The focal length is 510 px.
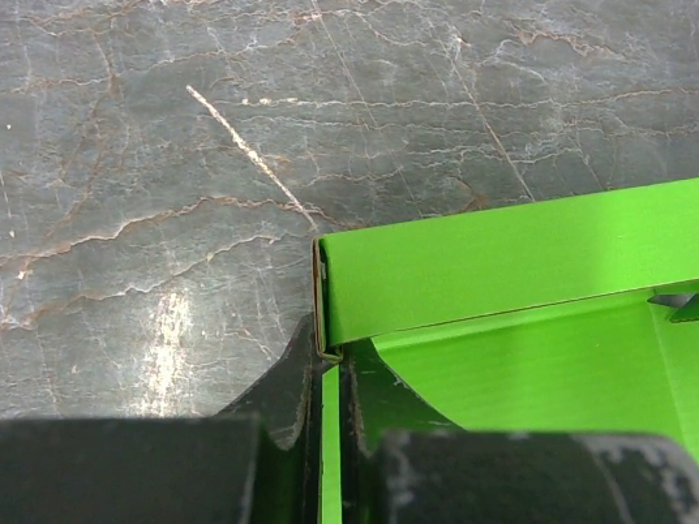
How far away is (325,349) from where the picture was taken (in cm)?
10.7

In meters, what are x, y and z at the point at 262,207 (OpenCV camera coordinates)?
(-0.031, -0.019, 0.183)

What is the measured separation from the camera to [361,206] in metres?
0.19

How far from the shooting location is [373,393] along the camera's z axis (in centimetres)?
9.1

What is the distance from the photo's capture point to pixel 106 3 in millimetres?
181

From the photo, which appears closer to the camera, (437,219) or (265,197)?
(437,219)

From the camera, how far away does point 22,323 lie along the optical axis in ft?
0.56

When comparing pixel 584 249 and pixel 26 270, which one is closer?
pixel 584 249

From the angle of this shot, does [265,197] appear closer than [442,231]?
No

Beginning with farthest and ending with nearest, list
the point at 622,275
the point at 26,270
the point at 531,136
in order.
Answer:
1. the point at 531,136
2. the point at 26,270
3. the point at 622,275

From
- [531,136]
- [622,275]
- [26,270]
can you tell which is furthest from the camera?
[531,136]

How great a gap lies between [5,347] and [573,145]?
21.9 centimetres

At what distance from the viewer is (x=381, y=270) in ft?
0.35

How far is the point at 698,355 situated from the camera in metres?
0.19

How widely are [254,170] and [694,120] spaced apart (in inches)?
6.98

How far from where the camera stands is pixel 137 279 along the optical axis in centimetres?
17.6

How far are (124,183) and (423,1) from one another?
13.1cm

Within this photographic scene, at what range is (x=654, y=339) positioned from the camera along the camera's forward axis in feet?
0.62

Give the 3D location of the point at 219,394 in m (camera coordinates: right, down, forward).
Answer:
(-0.045, 0.046, 0.177)

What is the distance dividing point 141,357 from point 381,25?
15.0 cm

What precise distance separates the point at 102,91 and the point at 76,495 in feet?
0.59

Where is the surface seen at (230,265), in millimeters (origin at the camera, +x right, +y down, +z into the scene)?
(-42, 1, 181)

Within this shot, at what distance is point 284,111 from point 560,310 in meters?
0.12
